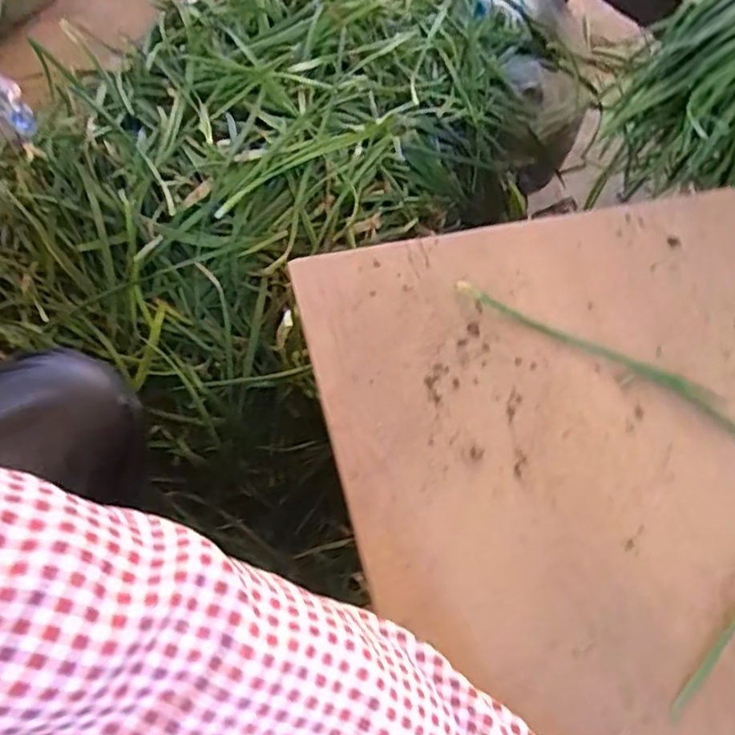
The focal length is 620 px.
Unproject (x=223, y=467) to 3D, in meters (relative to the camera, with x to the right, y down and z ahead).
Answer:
(-0.171, 0.124, 0.721)

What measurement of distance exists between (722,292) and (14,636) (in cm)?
55.2

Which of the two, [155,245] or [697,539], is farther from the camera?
[155,245]

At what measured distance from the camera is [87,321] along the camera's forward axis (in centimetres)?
73.0

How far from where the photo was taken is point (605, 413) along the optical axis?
456 mm

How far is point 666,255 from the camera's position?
1.805 ft

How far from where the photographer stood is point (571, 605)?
0.38 m

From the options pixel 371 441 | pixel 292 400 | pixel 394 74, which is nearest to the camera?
pixel 371 441

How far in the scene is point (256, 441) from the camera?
715 millimetres

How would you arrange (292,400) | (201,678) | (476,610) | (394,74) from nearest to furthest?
(201,678)
(476,610)
(292,400)
(394,74)

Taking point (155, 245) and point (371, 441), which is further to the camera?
point (155, 245)

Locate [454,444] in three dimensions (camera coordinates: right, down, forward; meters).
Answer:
(0.062, 0.058, 0.436)

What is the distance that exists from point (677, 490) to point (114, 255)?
0.63 meters

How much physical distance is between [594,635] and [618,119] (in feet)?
1.83

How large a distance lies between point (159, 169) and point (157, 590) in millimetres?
629

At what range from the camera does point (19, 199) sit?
761mm

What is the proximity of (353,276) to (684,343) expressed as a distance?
268 mm

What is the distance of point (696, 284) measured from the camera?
1.748 feet

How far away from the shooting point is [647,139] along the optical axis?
694 mm

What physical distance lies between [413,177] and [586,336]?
0.38m

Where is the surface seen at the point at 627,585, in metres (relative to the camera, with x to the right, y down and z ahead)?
(0.167, 0.143, 0.382)

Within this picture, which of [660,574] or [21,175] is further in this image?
[21,175]

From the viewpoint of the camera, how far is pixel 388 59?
850mm
